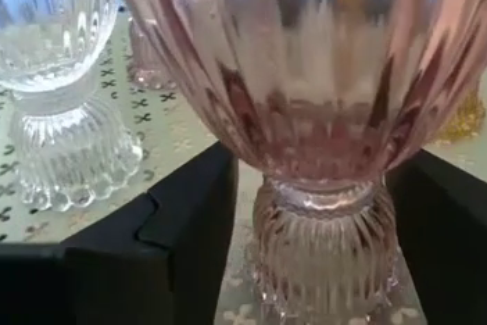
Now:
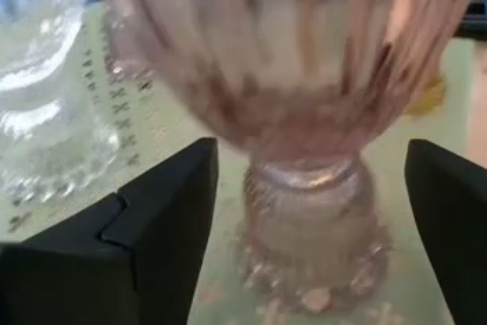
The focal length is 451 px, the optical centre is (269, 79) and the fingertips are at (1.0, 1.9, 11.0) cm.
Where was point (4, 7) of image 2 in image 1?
[47, 5]
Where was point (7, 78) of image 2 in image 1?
[37, 79]
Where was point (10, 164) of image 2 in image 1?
[30, 170]
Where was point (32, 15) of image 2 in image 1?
[72, 15]
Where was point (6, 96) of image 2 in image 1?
[33, 98]
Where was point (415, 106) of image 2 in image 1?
[449, 129]
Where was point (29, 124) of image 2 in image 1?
[54, 129]
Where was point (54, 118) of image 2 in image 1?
[79, 124]
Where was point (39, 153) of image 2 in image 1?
[62, 160]
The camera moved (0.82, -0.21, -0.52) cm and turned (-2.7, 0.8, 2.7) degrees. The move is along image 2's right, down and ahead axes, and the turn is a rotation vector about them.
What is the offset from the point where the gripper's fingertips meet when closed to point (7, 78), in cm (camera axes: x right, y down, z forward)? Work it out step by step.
In image 1: (37, 79)
Lens distortion: small
With the camera's turn undone = (37, 79) rotated by (2.7, -0.8, -2.7) degrees = (29, 69)
Disparity in x = 29 − 7 = 22 px
Pixels from centre = 29 − 269 = -240 px
Depth = (focal length × move right − pixels from centre × move ahead) ÷ disparity = (451 × 0.82 − (-240) × (-0.52)) ÷ 22 = (369.82 − 124.8) ÷ 22 = 245.02 ÷ 22 = 11.1 cm
Right of the camera = (x − centre x) × depth ÷ focal length = (7 − 269) × 11.1 ÷ 451 = -6.4 cm
Down from the camera = (y − centre y) × depth ÷ focal length = (78 − 79) × 11.1 ÷ 451 = 0.0 cm
Offset = (right, down, depth) − fingertips = (-6.4, 0.0, 11.1) − (1.0, 1.9, 11.0) = (-7.4, -1.9, 0.1) cm
Between the fingers? no
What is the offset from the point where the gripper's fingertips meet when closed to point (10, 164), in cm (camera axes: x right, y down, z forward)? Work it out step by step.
In image 1: (30, 170)
Lens distortion: small
With the camera's turn undone = (30, 170) rotated by (2.7, -0.8, -2.7) degrees = (28, 160)
Disparity in x = 28 − 10 = 18 px
Pixels from centre = 28 − 269 = -241 px
Depth = (focal length × move right − pixels from centre × move ahead) ÷ disparity = (451 × 0.82 − (-241) × (-0.52)) ÷ 18 = (369.82 − 125.32) ÷ 18 = 244.5 ÷ 18 = 13.6 cm
Right of the camera = (x − centre x) × depth ÷ focal length = (10 − 269) × 13.6 ÷ 451 = -7.8 cm
Down from the camera = (y − centre y) × depth ÷ focal length = (164 − 79) × 13.6 ÷ 451 = 2.6 cm
Offset = (right, down, depth) − fingertips = (-7.8, 2.6, 13.6) − (1.0, 1.9, 11.0) = (-8.8, 0.7, 2.6) cm
Between the fingers? no
